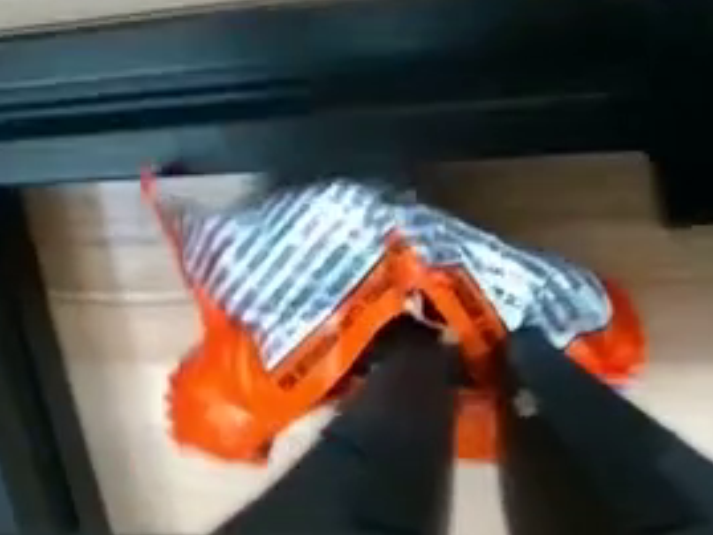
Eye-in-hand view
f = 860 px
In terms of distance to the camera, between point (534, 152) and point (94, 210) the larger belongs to point (94, 210).
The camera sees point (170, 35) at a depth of 9.5 cm.
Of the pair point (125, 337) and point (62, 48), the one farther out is point (125, 337).
